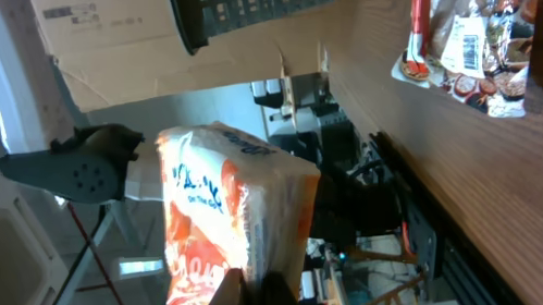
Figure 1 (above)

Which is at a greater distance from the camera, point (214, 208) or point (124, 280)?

point (124, 280)

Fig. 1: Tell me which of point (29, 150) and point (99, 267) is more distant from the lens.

point (99, 267)

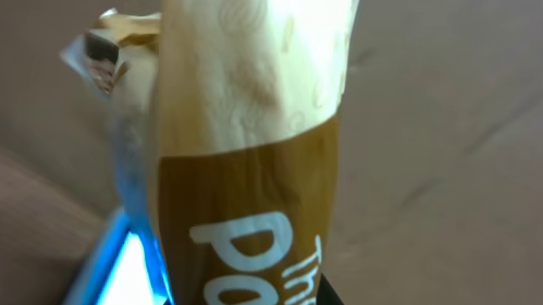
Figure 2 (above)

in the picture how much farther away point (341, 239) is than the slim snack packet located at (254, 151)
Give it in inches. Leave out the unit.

8.8

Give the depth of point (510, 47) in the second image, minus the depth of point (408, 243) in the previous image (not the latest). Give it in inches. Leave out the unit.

-8.8

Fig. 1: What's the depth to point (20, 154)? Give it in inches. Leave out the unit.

13.4

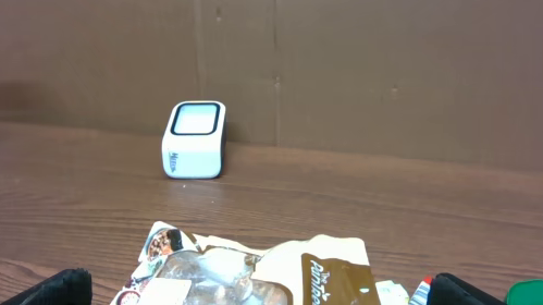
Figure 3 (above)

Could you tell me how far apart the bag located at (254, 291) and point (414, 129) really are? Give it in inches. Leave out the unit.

15.9

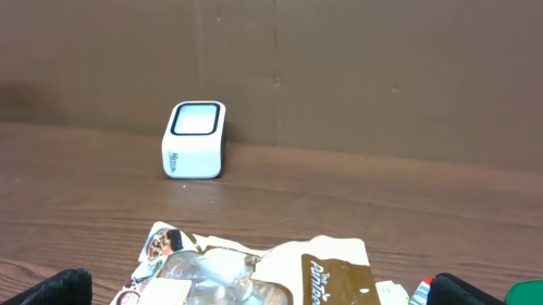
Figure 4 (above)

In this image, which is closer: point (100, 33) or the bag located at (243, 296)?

bag located at (243, 296)

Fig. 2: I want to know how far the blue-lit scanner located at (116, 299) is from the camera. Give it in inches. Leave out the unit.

6.6

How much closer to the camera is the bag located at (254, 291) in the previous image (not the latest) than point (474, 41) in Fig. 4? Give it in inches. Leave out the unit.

8.2

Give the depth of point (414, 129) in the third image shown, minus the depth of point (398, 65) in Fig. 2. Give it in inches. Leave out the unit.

13.9

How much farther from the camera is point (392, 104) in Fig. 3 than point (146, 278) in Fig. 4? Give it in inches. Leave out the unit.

10.4

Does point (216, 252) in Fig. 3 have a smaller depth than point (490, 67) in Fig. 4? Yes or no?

Yes.

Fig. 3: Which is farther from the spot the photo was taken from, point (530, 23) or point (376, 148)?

point (376, 148)

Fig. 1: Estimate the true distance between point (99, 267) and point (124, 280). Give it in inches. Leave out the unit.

14.4

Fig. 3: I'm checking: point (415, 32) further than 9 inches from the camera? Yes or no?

Yes.

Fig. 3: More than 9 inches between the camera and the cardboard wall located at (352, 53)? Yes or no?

Yes.

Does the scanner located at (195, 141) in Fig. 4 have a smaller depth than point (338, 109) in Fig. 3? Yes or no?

Yes.

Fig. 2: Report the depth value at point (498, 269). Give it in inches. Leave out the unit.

10.8

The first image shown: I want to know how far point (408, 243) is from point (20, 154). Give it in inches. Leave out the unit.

17.5

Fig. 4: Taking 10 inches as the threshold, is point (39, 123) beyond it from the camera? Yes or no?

Yes.

